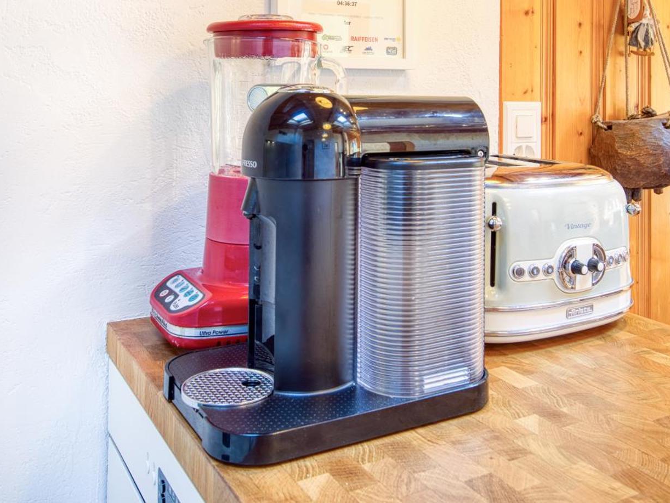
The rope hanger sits 1.46 m from the camera.
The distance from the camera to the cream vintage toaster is 1.01 m.
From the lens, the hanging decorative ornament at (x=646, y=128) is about 1.39 m away.
